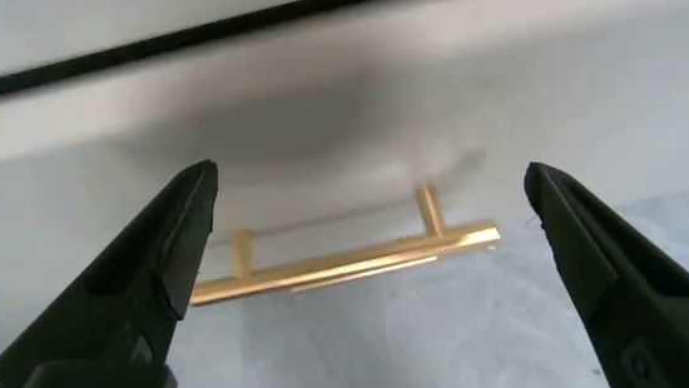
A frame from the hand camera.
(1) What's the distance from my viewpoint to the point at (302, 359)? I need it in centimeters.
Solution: approximately 63.6 centimeters
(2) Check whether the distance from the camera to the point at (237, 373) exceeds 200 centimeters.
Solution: no
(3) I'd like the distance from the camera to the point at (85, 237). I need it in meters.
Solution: approximately 0.220 meters
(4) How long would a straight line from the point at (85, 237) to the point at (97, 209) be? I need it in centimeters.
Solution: approximately 3.5 centimeters
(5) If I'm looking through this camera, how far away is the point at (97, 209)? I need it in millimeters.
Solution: approximately 196 millimeters
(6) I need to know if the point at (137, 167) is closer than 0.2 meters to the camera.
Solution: yes
